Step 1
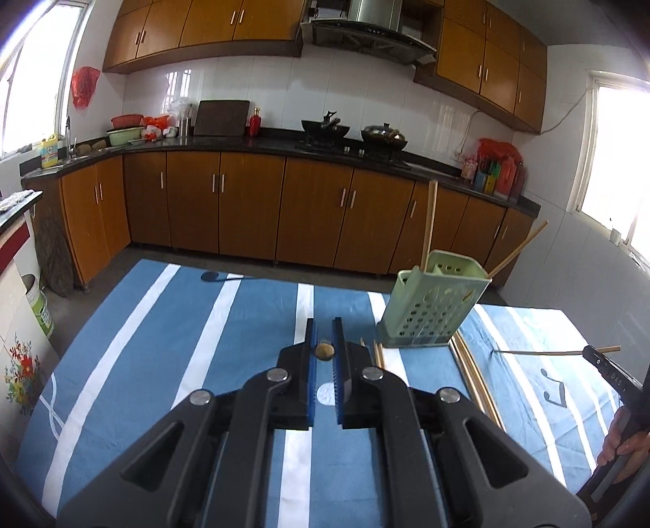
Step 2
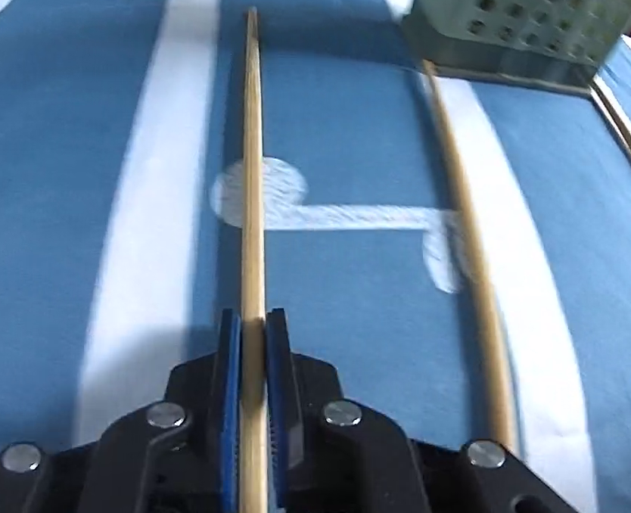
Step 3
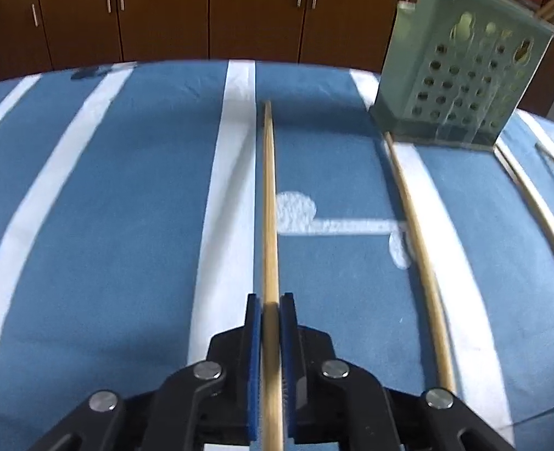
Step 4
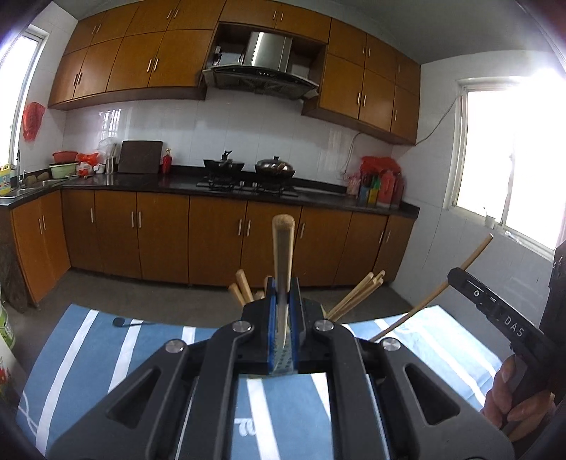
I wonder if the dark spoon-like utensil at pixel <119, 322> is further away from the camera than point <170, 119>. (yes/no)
no
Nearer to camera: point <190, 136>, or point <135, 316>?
point <135, 316>
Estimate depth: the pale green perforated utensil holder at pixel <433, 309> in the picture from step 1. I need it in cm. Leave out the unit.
32
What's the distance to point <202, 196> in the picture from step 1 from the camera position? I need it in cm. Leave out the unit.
133
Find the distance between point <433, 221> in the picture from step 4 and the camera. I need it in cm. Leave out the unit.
158
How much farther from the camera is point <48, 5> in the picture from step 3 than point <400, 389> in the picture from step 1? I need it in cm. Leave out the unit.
87
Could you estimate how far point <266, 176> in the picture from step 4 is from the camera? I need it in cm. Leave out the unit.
159
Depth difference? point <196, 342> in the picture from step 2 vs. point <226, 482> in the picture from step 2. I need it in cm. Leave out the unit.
6
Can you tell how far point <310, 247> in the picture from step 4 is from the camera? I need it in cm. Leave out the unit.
161
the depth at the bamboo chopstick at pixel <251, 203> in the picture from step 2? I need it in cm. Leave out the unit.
15
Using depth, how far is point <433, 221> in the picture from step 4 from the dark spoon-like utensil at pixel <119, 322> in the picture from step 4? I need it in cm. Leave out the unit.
211
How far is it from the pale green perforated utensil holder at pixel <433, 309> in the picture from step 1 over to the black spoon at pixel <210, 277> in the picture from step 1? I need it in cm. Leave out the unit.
37
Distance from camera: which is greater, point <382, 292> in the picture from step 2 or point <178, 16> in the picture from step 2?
point <178, 16> in the picture from step 2
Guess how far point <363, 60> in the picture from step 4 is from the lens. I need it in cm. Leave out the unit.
137
